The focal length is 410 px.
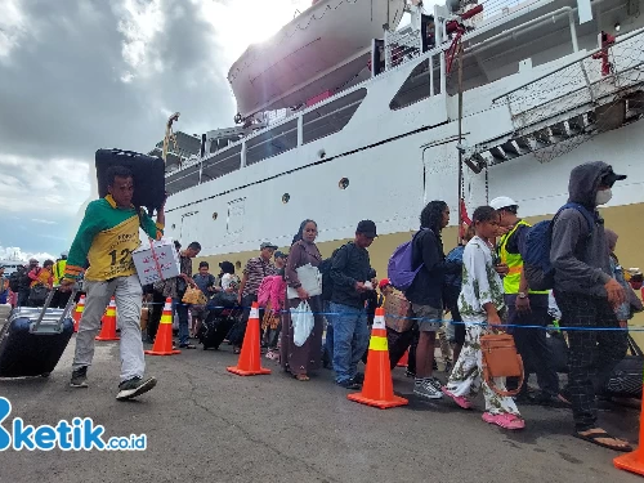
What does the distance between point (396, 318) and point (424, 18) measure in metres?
9.85

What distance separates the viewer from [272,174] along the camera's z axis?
46.7 ft

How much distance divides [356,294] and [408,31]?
1095 cm

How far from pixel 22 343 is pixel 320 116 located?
11935 mm

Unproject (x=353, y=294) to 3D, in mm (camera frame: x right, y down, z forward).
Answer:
(326, 553, 4281)

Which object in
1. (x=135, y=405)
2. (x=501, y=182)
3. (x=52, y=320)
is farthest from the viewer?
(x=501, y=182)

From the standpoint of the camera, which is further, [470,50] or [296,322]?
[470,50]

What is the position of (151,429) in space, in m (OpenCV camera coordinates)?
(-1.00, 1.10, 2.36)

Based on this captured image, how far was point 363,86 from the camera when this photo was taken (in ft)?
39.1

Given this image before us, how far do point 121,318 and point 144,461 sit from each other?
63.8 inches

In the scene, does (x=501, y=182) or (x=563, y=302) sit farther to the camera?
(x=501, y=182)

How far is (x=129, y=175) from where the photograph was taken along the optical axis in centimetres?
346

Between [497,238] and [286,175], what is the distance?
31.8ft

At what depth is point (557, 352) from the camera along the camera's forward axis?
13.0ft

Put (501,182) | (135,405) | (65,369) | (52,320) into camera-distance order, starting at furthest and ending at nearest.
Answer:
(501,182) → (65,369) → (52,320) → (135,405)

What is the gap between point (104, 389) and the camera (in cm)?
329

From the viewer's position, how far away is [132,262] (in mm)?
3419

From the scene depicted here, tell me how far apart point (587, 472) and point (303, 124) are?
1325cm

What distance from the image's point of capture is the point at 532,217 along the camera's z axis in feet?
27.0

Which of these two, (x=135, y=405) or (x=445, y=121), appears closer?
(x=135, y=405)

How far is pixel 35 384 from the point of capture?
11.0 ft

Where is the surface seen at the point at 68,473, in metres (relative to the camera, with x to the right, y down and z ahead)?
(-1.10, 1.00, 1.74)

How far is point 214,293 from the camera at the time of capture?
7.65m
